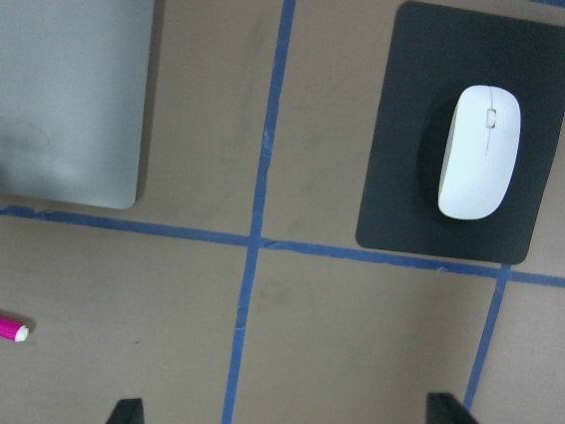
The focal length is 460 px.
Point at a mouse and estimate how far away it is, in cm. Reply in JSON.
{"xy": [481, 147], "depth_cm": 38.3}
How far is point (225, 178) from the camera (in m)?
0.399
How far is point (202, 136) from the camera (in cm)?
39.0
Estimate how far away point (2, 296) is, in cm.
41.1
